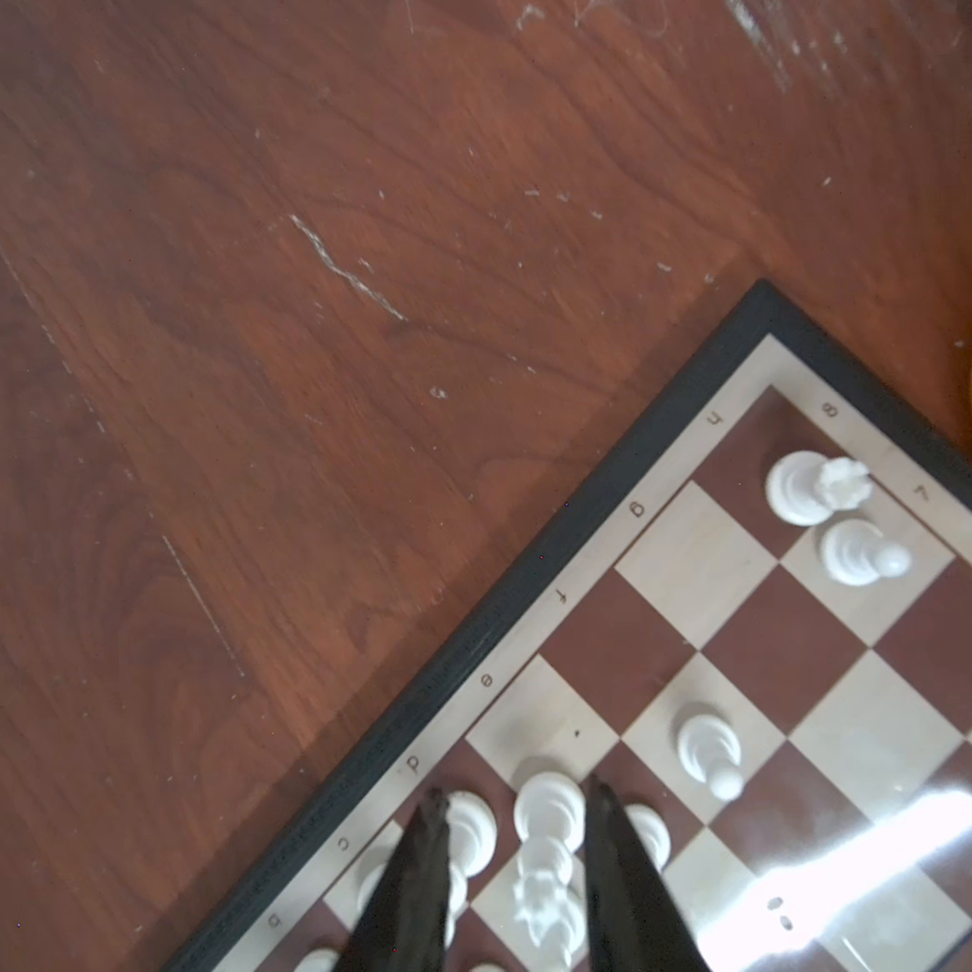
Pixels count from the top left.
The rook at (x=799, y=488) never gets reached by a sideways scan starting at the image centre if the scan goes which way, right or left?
left
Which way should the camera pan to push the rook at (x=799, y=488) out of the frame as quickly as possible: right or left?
left
